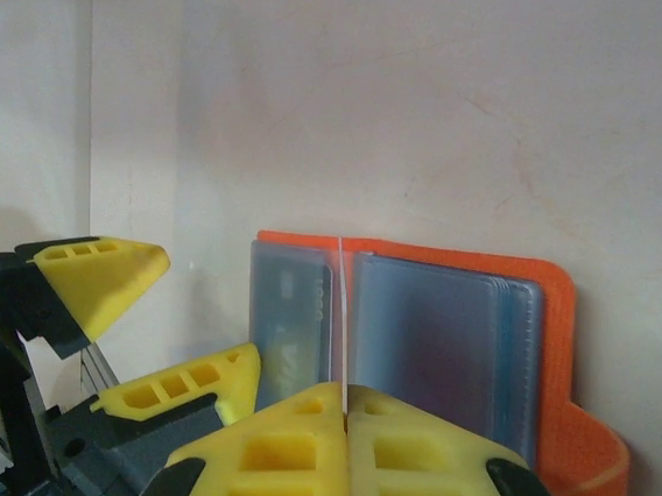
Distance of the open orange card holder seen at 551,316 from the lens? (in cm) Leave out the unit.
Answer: 10.5
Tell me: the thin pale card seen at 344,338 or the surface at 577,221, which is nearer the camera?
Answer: surface at 577,221
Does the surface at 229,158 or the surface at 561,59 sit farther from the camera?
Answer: surface at 229,158
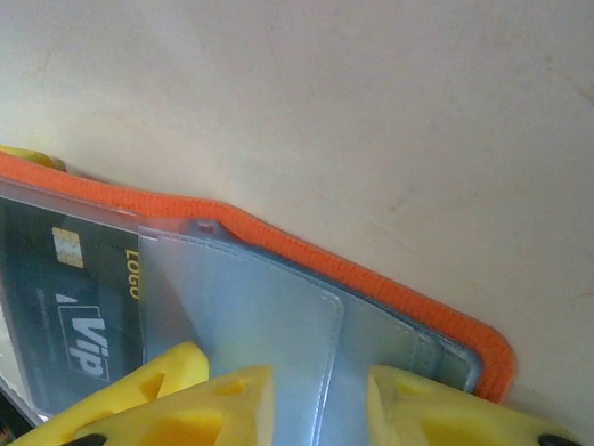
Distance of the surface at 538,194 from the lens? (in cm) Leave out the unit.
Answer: 6.6
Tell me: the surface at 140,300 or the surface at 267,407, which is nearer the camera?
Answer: surface at 267,407
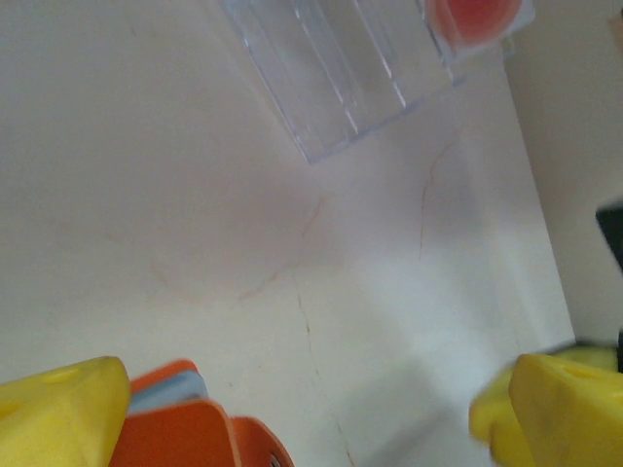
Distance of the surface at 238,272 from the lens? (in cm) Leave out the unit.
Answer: 18.2
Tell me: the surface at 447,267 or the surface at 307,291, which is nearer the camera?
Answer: surface at 307,291
